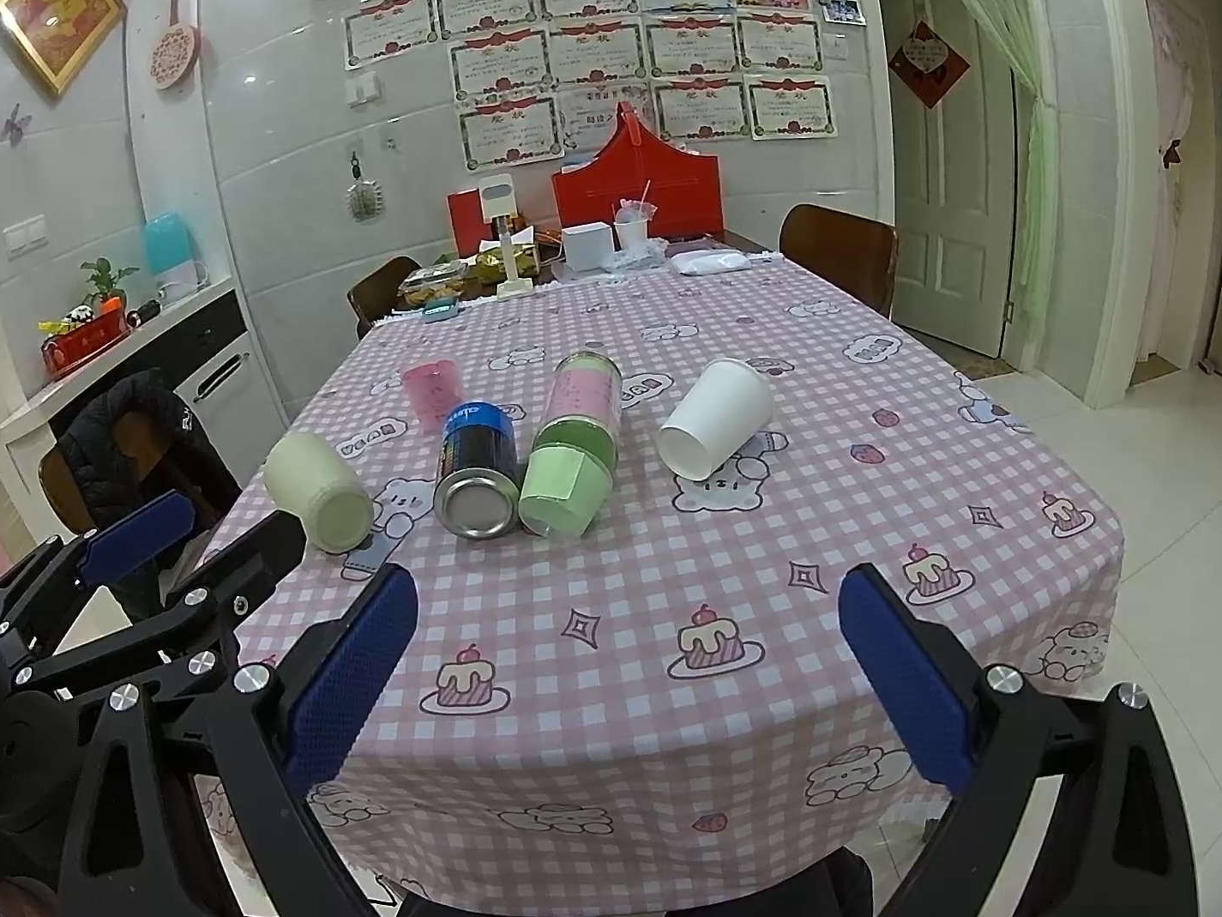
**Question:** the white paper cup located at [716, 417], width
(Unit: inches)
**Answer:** ~2.4 in

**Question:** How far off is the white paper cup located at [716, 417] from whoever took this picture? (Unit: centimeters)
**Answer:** ~40.5 cm

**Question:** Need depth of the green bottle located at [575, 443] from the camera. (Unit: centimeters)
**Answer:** ~40.5 cm

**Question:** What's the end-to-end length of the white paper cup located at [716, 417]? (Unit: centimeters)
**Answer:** ~10.8 cm

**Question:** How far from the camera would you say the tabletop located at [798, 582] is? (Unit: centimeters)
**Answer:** ~31.4 cm

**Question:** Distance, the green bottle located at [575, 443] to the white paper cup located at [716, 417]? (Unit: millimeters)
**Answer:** ~110 mm

